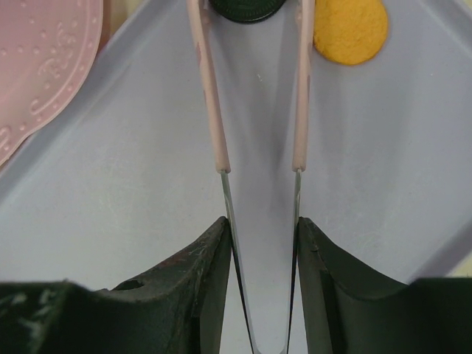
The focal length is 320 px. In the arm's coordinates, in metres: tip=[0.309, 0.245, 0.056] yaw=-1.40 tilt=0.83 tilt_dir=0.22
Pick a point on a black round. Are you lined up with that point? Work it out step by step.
Black round: pixel (247, 14)
Spot straight below the gripper: (270, 211)
Error right in the image ≈ -0.012 m
Error up in the image ≈ 0.108 m
Image right, in the arm's axes = (cos(yaw), sin(yaw)) = (cos(-1.40), sin(-1.40)) = (0.170, -0.985)
Image up, in the arm's axes = (-sin(yaw), cos(yaw)) = (0.985, 0.170)
Move = error right × image right + error up × image up = -0.012 × (0.170, -0.985) + 0.108 × (0.985, 0.170) = (0.104, 0.030) m
Goal = tip + move = (0.309, 0.245) + (0.104, 0.030) = (0.413, 0.275) m
Distance to move = √(0.104² + 0.030²) = 0.108 m
Lined up (within 0.02 m)? 0.108 ≥ 0.02, so no
